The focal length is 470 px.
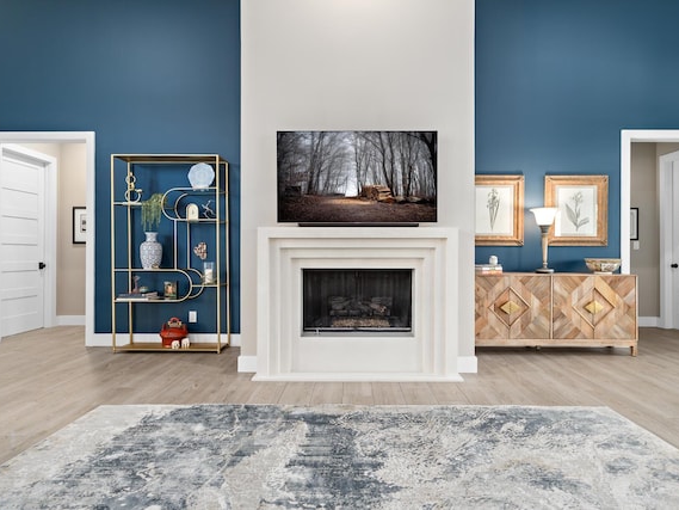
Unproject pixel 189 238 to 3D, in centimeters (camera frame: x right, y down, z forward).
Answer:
(-157, -17, 497)

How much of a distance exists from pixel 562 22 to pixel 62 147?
6208 millimetres

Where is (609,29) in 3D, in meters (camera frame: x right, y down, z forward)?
(2.83, -2.36, 4.86)

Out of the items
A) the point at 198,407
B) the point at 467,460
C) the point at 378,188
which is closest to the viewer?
the point at 467,460

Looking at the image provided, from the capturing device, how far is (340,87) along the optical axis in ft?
12.8

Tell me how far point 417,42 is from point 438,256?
1.78 meters

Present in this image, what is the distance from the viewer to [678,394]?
3144mm

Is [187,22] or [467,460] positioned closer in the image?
[467,460]

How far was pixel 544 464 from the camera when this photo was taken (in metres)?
2.06

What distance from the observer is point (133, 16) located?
16.4 feet

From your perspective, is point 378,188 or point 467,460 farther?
point 378,188

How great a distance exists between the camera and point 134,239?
16.5 feet

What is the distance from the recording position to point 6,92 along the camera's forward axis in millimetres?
5082

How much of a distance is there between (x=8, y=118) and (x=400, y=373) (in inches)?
191

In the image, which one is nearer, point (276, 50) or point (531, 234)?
point (276, 50)

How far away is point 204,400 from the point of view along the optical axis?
3.08m

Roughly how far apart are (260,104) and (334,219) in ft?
3.82

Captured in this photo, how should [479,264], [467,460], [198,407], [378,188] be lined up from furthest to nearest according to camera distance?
[479,264]
[378,188]
[198,407]
[467,460]

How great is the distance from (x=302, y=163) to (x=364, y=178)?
50cm

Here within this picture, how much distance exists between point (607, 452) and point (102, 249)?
4832mm

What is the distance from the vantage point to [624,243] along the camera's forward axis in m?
4.82

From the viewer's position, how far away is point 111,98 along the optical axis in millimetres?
5032

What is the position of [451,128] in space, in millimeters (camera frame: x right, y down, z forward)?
(930, -1046, 3873)
